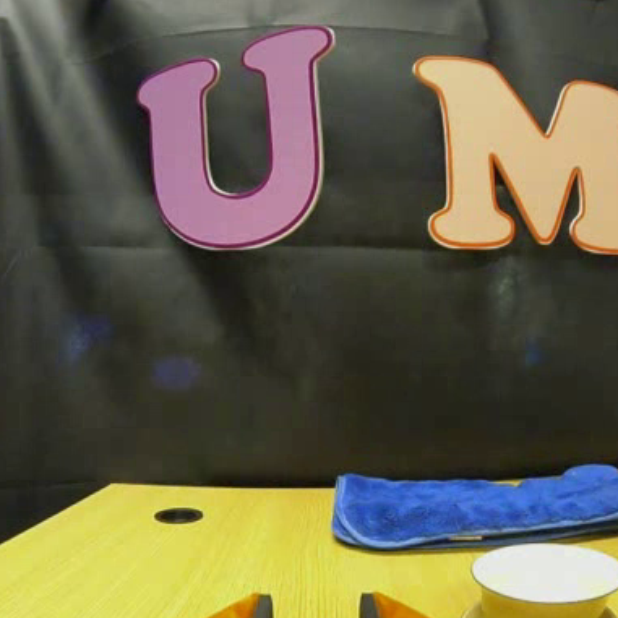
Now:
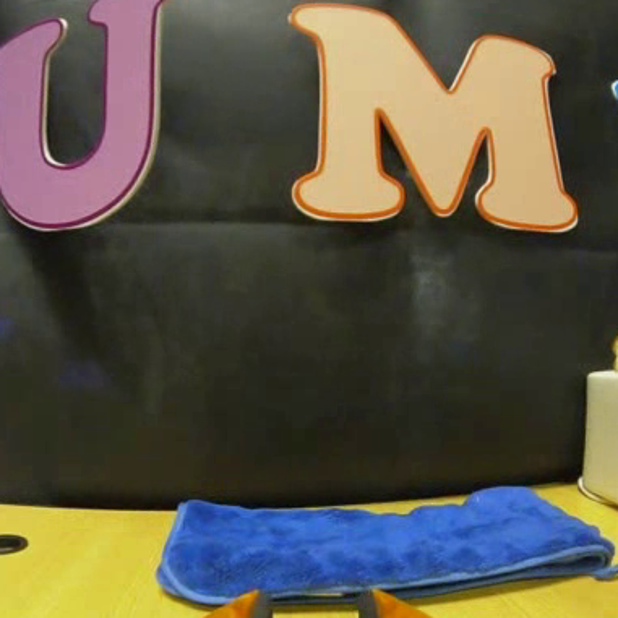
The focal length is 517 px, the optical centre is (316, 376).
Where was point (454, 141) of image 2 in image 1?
[552, 179]
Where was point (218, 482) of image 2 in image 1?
[361, 462]
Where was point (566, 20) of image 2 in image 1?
out of view
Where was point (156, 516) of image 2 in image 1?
[307, 491]
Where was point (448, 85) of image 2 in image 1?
[545, 129]
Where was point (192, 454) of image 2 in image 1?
[337, 440]
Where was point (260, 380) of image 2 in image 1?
[398, 378]
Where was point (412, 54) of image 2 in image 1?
[515, 102]
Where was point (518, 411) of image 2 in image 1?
[604, 404]
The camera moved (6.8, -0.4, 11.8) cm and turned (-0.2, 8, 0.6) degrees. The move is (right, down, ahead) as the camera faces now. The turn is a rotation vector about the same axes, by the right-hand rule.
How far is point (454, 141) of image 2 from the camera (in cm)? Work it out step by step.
Match in image 1: (552, 179)
Lens distortion: too large to triangulate
Depth ≈ 50.3 cm
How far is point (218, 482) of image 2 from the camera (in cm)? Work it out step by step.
Match in image 1: (361, 462)
Lens distortion: too large to triangulate
Depth ≈ 52.8 cm
